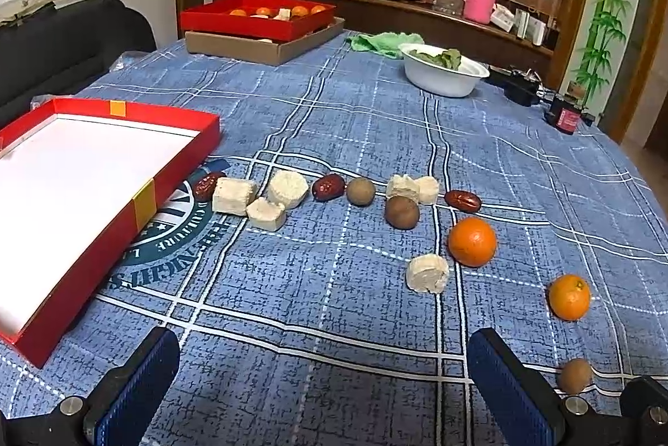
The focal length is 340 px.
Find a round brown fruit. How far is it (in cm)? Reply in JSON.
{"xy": [400, 211], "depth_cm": 23.8}
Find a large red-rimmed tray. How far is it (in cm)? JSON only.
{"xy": [24, 226], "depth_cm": 19.7}
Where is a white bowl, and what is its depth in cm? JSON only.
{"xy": [437, 79], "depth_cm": 44.0}
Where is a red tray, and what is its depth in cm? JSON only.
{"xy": [211, 16], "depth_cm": 49.8}
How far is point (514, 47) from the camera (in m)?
0.708
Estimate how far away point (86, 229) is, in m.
0.209
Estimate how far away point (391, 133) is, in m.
0.354
